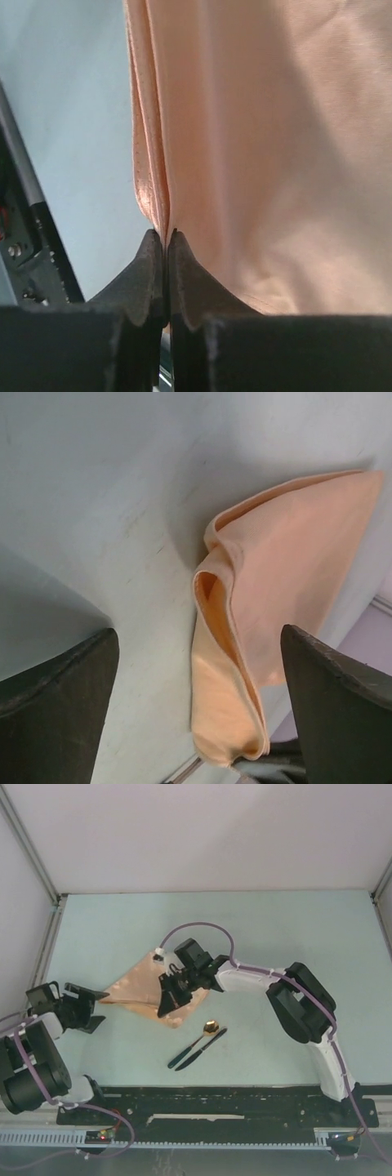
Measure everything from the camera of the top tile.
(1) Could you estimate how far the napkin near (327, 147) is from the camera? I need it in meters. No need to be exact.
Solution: 0.15
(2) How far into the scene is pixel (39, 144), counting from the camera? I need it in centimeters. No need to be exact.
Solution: 30
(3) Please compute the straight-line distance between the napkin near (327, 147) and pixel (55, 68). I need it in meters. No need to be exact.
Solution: 0.22
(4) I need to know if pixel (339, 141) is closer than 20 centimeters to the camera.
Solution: Yes
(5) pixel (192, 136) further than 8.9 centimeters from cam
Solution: Yes
